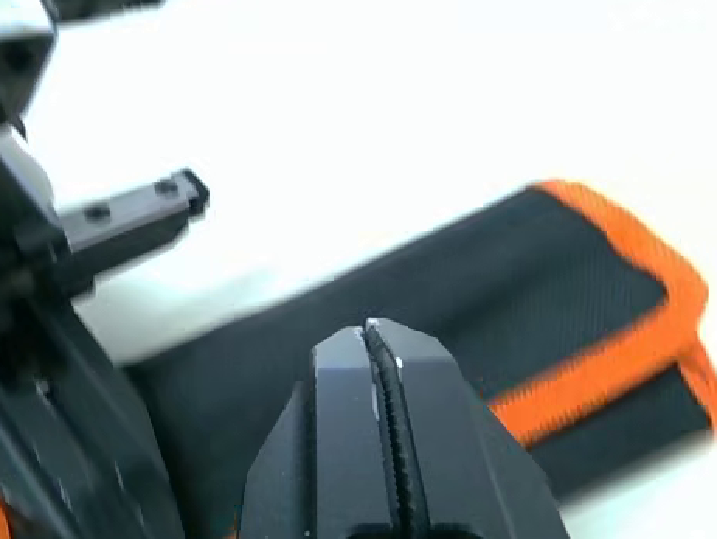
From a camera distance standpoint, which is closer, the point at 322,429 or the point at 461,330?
the point at 322,429

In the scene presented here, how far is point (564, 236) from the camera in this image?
0.174 meters

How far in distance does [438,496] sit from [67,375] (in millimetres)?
82

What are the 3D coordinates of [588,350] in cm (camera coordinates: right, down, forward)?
(5.4, 1.9, 14.6)

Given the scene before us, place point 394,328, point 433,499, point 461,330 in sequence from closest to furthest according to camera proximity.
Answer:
1. point 433,499
2. point 394,328
3. point 461,330

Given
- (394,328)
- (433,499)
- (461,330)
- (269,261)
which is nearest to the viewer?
(433,499)

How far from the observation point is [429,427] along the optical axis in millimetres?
67

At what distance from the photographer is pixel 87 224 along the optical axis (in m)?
0.132

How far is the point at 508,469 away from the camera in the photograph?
0.213 ft

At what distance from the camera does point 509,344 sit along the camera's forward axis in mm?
151

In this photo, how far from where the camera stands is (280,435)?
70 millimetres

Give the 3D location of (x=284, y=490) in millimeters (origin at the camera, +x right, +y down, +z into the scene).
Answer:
(-8, 23, 62)

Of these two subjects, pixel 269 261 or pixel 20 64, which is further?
pixel 269 261

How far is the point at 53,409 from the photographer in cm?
10.6

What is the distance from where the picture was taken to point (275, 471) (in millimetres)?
65

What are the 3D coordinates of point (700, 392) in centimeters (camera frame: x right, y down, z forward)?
(7.7, 2.8, 14.1)

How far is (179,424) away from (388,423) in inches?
3.49

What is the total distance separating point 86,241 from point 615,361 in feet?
0.400

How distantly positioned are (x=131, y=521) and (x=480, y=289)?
0.336 ft

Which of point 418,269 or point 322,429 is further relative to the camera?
point 418,269

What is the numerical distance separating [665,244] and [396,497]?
134 millimetres

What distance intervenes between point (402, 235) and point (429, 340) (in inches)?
4.58

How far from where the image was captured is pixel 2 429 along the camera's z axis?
10.0 cm
